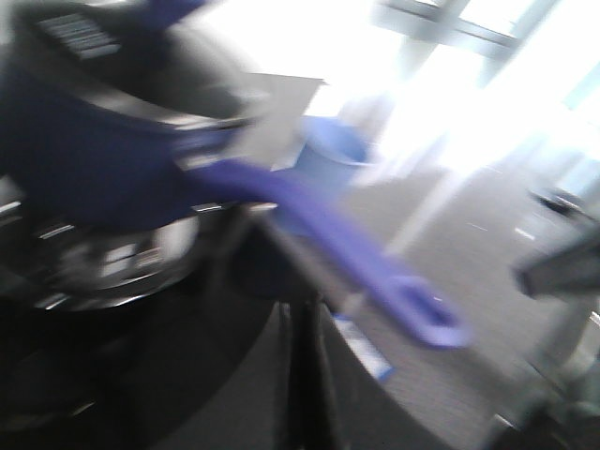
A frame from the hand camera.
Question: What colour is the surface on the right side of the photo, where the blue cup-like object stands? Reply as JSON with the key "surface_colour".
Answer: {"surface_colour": "grey"}

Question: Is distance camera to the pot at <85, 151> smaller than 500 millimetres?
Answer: yes

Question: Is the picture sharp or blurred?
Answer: The picture is blurred.

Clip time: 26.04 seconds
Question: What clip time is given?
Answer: 26.04 seconds

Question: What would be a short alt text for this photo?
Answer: Blurry wrist-camera view of kitchen items

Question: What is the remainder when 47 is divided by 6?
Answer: 5

